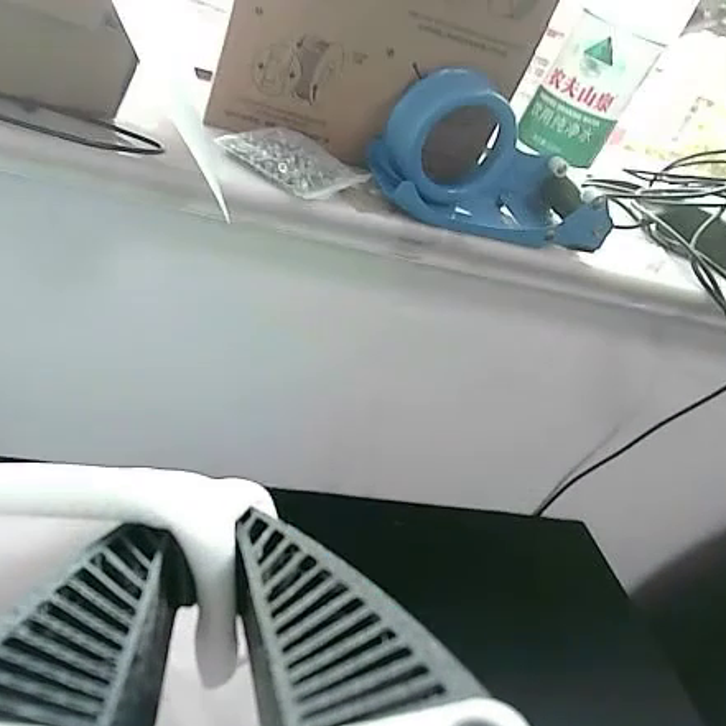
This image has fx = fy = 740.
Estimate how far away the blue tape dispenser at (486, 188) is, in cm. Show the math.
Real size: about 13.0 cm
Endpoints: (400, 99), (541, 245)
Size in the image = sqrt((541 - 400)^2 + (245 - 99)^2) = 203 px
Depth = focal length * real size / size in the image = 740 * 13.0 / 203 = 47.4 cm
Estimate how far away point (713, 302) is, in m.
0.513
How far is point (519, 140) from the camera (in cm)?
52.1
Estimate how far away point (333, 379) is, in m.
0.552
